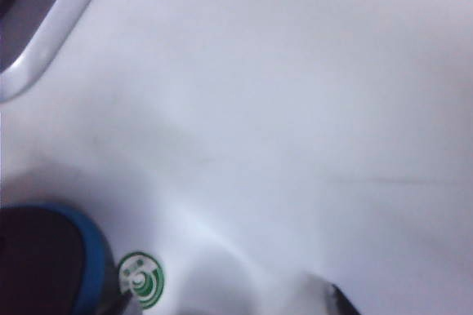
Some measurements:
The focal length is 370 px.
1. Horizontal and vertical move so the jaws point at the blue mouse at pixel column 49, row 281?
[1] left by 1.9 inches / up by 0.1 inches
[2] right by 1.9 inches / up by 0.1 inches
1
